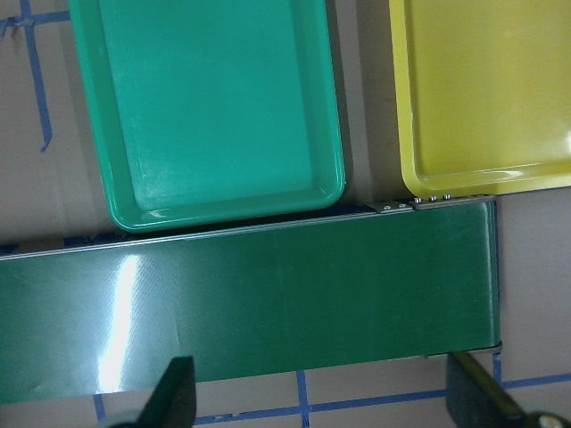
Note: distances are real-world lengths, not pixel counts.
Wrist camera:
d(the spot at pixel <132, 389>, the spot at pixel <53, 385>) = 79 mm
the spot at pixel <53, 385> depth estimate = 420 mm
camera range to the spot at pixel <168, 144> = 449 mm
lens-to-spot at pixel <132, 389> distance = 424 mm
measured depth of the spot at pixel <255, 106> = 445 mm
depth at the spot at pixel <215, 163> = 454 mm
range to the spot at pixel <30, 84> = 441 mm
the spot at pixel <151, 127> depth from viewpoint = 446 mm
